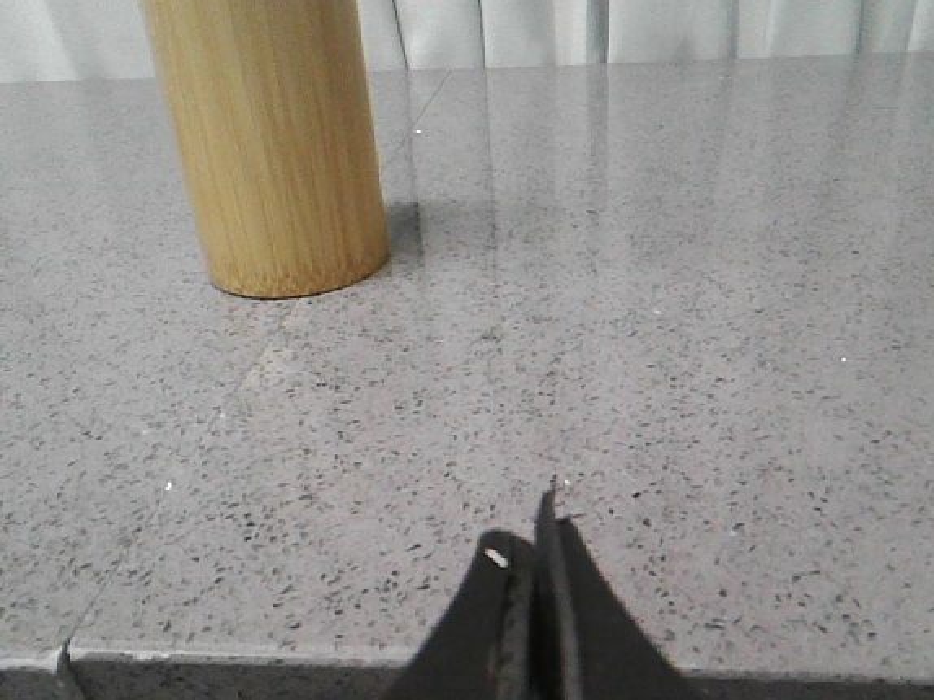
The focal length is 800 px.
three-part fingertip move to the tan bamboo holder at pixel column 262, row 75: 3.8 inches to the left, then 2.7 inches up, then 8.4 inches forward
